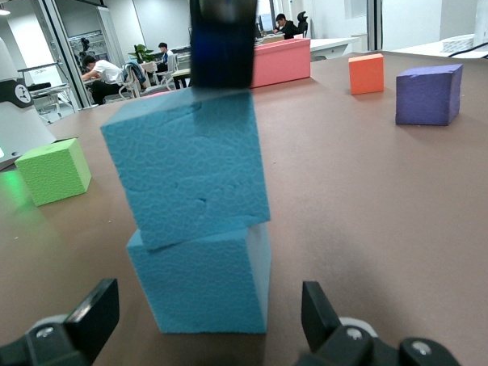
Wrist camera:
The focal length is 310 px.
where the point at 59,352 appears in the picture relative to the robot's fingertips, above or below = below
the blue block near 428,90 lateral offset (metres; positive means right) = 0.241
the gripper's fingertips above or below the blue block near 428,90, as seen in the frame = below
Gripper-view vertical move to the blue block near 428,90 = up
